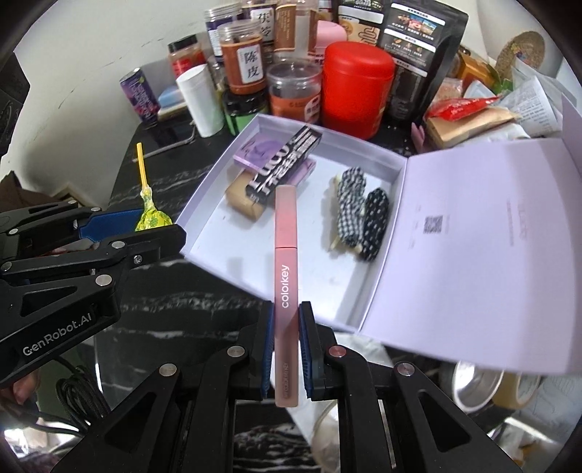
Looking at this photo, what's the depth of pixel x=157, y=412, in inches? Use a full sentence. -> From the viewpoint of this photo, pixel x=157, y=412 is 1.6 in away.
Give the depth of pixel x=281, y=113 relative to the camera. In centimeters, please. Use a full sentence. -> The estimated depth of pixel x=281, y=113 from the camera is 30.3 cm.
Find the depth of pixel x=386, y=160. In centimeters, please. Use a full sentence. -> The camera sees pixel x=386, y=160 at a depth of 26.2 cm.
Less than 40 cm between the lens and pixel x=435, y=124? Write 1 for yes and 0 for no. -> 1
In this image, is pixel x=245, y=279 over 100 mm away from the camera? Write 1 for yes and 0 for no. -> 1
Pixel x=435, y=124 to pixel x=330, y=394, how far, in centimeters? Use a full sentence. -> The distance of pixel x=435, y=124 from pixel x=330, y=394 is about 37.7 cm.
